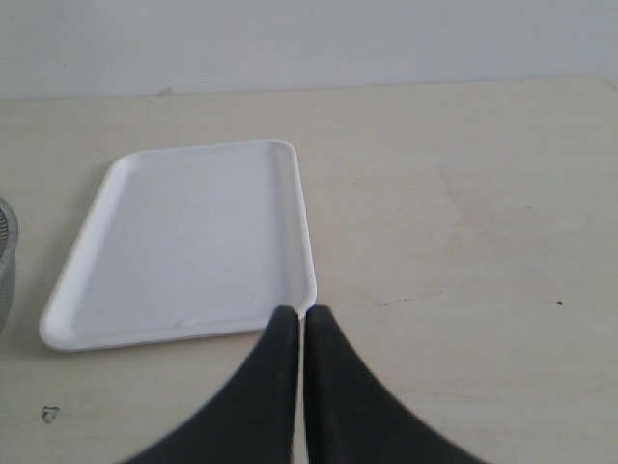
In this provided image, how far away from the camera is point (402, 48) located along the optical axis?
24.29 inches

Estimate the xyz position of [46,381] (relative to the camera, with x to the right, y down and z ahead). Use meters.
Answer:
(-0.168, 0.109, 0.310)

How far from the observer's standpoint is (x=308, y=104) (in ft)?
2.035

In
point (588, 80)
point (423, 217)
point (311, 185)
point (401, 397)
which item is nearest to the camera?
point (401, 397)

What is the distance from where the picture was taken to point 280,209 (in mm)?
437

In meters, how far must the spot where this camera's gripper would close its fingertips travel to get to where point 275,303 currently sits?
0.231

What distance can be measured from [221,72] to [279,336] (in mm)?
596

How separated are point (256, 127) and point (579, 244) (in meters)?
0.365

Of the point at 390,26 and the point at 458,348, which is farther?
the point at 390,26

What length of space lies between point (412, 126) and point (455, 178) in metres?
0.116

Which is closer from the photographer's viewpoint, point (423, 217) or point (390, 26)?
point (423, 217)

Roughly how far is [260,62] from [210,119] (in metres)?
0.105

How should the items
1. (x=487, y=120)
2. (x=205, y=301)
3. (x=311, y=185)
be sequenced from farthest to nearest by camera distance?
(x=487, y=120), (x=311, y=185), (x=205, y=301)

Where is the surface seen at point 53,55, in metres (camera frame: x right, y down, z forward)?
(-0.336, -0.207, 0.636)

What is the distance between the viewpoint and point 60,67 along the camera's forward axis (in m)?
0.647

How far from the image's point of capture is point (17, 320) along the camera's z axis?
35.3cm

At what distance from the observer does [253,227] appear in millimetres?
419

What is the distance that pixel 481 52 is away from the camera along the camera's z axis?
2.032 feet

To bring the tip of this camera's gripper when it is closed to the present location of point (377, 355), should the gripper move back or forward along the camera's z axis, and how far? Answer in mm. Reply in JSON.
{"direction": "forward", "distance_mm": 188}

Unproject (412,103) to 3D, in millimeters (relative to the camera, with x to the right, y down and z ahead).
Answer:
(133, -136, 603)

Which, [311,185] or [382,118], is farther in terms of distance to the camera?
[382,118]

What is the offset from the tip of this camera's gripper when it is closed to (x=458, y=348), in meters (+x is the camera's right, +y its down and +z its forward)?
(0.098, 0.056, 0.189)

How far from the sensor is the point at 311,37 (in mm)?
609

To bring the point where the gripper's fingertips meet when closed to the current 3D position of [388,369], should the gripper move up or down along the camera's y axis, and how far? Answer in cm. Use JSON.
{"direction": "down", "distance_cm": 6.7}

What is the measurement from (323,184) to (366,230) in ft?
0.271

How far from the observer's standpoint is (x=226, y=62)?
0.635 meters

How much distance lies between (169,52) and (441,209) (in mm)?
417
